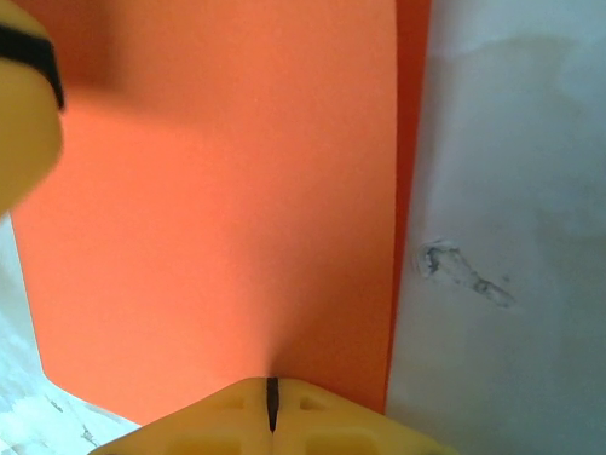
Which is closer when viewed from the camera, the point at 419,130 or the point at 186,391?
the point at 419,130

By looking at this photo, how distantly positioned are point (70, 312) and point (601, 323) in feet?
0.366

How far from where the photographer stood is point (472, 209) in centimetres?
6.4

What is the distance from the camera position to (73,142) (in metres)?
0.095

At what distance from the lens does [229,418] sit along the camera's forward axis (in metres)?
0.074

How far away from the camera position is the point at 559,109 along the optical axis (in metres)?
0.056

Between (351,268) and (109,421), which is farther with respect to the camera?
(109,421)

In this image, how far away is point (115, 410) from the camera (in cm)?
12.3

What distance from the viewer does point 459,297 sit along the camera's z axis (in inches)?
2.74

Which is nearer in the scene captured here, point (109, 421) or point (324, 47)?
point (324, 47)

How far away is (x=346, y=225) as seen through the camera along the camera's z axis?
0.237ft

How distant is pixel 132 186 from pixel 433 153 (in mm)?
57

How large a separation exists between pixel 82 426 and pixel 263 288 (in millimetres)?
95

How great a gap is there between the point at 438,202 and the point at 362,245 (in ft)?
0.043

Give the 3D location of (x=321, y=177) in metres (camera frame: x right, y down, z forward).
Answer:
(0.003, -0.007, 0.071)

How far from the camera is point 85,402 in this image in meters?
0.133

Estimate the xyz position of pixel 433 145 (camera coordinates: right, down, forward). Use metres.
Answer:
(0.017, -0.011, 0.064)

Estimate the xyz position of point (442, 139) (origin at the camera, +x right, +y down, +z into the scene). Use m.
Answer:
(0.018, -0.011, 0.063)

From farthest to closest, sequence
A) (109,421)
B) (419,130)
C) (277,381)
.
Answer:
(109,421), (277,381), (419,130)

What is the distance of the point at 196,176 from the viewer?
3.25 inches

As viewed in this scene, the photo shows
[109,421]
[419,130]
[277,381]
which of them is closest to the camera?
[419,130]

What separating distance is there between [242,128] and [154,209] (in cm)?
2.8
